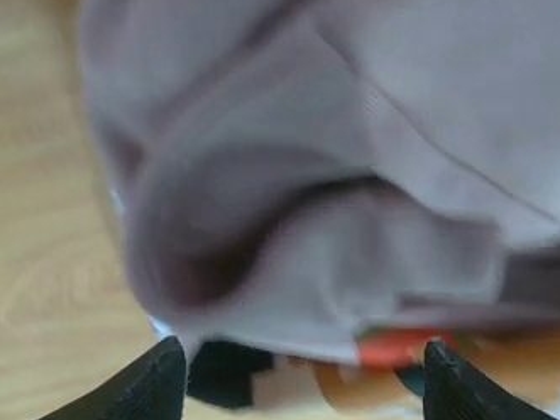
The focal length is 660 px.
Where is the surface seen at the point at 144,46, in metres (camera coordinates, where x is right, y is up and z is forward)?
(-0.027, 0.033, 0.138)

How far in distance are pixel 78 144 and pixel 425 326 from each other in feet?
0.324

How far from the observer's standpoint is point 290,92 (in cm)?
13.3

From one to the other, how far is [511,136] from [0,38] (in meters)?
0.112

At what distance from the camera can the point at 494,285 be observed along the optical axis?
0.159 m

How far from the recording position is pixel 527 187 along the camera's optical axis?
0.450ft

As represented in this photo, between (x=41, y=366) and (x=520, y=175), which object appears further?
(x=41, y=366)

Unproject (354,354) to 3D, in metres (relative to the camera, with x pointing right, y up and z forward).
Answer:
(0.019, -0.037, 0.164)

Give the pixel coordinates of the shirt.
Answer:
[466, 75]

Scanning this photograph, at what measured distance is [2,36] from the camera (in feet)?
0.495

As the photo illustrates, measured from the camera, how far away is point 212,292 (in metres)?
0.158

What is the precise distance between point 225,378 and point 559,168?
104 millimetres

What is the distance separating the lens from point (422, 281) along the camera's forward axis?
0.153 metres

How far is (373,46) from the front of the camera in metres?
0.128

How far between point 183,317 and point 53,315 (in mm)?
73

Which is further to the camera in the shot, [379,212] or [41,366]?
[41,366]

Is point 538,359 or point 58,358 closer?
point 538,359

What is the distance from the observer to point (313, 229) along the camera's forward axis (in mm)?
147
